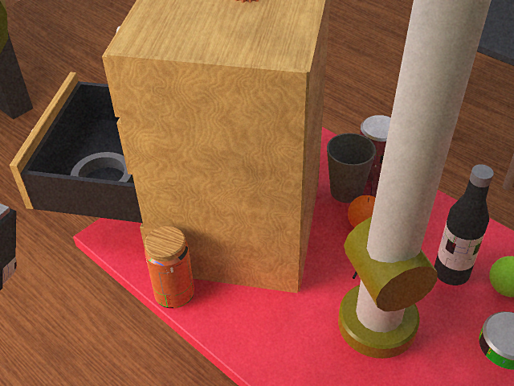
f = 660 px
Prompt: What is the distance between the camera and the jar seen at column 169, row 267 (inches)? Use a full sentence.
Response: Looking through the camera, the jar seen at column 169, row 267 is about 38.6 in away.

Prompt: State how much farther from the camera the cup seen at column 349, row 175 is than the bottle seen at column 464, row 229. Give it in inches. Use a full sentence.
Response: The range offset of the cup seen at column 349, row 175 beyond the bottle seen at column 464, row 229 is 6.6 in.

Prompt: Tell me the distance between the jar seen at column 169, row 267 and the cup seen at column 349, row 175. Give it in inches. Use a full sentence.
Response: The straight-line distance between the jar seen at column 169, row 267 and the cup seen at column 349, row 175 is 14.6 in.

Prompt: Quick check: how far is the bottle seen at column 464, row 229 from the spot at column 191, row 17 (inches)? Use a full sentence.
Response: Taking depth into account, the bottle seen at column 464, row 229 and the spot at column 191, row 17 are 20.0 in apart.

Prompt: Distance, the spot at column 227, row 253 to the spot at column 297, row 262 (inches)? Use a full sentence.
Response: The segment joining the spot at column 227, row 253 and the spot at column 297, row 262 has a length of 4.4 in.

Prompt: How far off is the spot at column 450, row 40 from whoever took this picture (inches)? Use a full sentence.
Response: In this image, the depth of the spot at column 450, row 40 is roughly 24.7 in.

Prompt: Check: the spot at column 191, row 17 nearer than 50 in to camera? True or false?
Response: true

